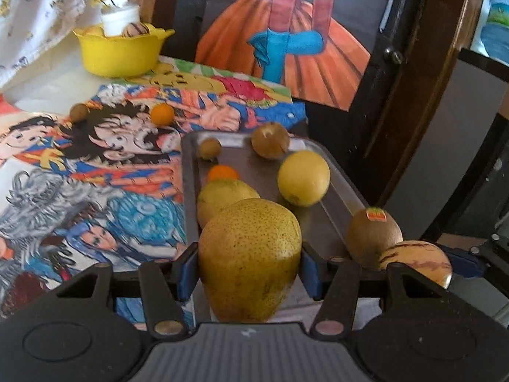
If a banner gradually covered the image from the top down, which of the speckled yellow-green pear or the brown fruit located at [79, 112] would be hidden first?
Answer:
the brown fruit
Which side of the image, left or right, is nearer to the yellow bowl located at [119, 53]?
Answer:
left
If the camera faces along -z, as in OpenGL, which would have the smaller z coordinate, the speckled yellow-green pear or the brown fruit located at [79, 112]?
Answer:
the brown fruit
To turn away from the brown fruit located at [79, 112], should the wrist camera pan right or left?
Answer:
right
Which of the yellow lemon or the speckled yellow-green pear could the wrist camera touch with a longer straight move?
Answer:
the yellow lemon
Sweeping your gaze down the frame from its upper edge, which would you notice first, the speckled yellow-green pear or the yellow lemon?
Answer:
the yellow lemon
